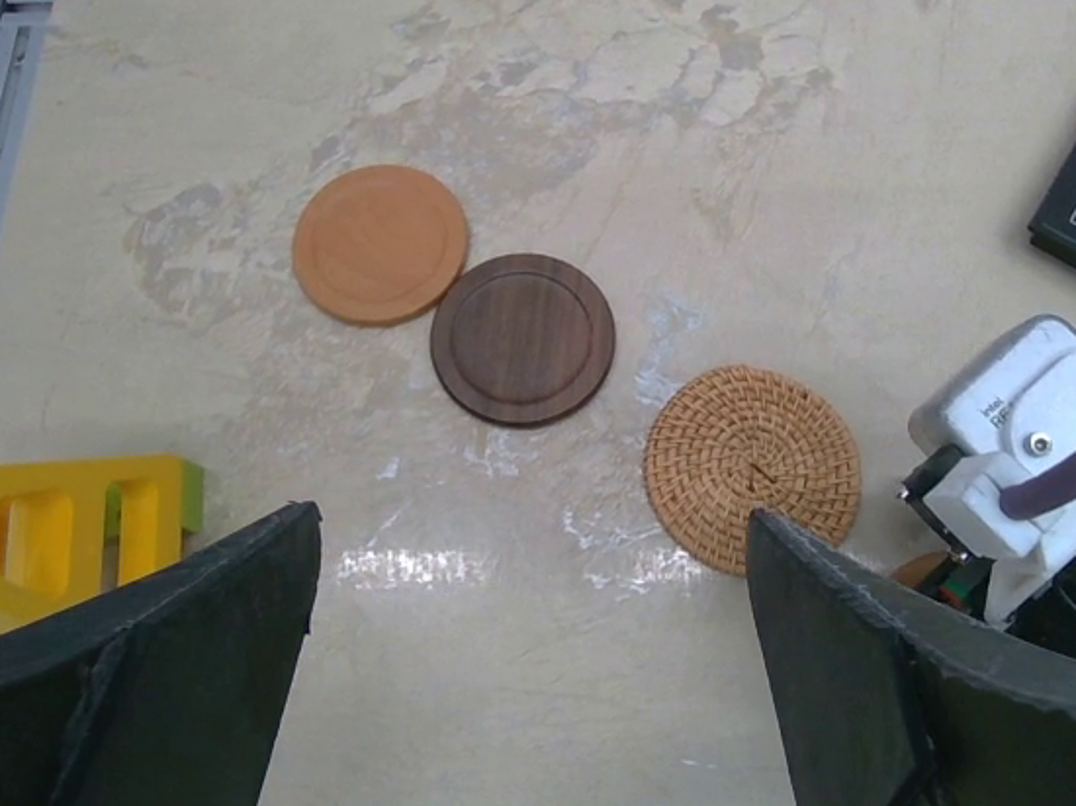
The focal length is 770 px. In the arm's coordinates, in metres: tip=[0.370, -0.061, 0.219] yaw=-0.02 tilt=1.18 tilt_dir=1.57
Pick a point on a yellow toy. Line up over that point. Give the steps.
Yellow toy: pixel (24, 531)
Where the gripper would land: (567, 606)
Error right in the image ~ -0.178 m
Error up in the image ~ 0.017 m
Image right, in the arm's axes = (cos(yaw), sin(yaw)) = (cos(-0.02), sin(-0.02)) = (1.000, -0.020)
Image up, in the arm's axes = (-sin(yaw), cos(yaw)) = (0.020, 1.000)
Move = error right * image right + error up * image up = -0.178 * (1.000, -0.020) + 0.017 * (0.020, 1.000) = (-0.178, 0.021) m
New position = tip + move = (0.370, -0.061) + (-0.178, 0.021) = (0.192, -0.040) m
Length of the move = sqrt((-0.178)**2 + 0.021**2) = 0.179 m
Lined up before moving (within 0.02 m)? 0.179 >= 0.02, so no
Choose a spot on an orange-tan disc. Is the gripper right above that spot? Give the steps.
Orange-tan disc: pixel (380, 241)
Where the gripper would land: (567, 606)
Error right in the image ~ -0.096 m
Error up in the image ~ 0.179 m
Image right, in the arm's axes = (cos(yaw), sin(yaw)) = (cos(-0.02), sin(-0.02)) = (1.000, -0.020)
Image up, in the arm's axes = (-sin(yaw), cos(yaw)) = (0.020, 1.000)
Move = error right * image right + error up * image up = -0.096 * (1.000, -0.020) + 0.179 * (0.020, 1.000) = (-0.092, 0.181) m
New position = tip + move = (0.370, -0.061) + (-0.092, 0.181) = (0.278, 0.120) m
Length of the move = sqrt((-0.092)**2 + 0.181**2) = 0.203 m
Lined up (within 0.02 m)? 0.203 >= 0.02, so no
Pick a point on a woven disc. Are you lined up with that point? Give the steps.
Woven disc: pixel (746, 441)
Where the gripper would land: (567, 606)
Error right in the image ~ 0.083 m
Error up in the image ~ 0.074 m
Image right, in the arm's axes = (cos(yaw), sin(yaw)) = (cos(-0.02), sin(-0.02)) = (1.000, -0.020)
Image up, in the arm's axes = (-sin(yaw), cos(yaw)) = (0.020, 1.000)
Move = error right * image right + error up * image up = 0.083 * (1.000, -0.020) + 0.074 * (0.020, 1.000) = (0.084, 0.072) m
New position = tip + move = (0.370, -0.061) + (0.084, 0.072) = (0.454, 0.011) m
Length of the move = sqrt(0.084**2 + 0.072**2) = 0.111 m
Lined up (within 0.02 m)? 0.111 >= 0.02, so no
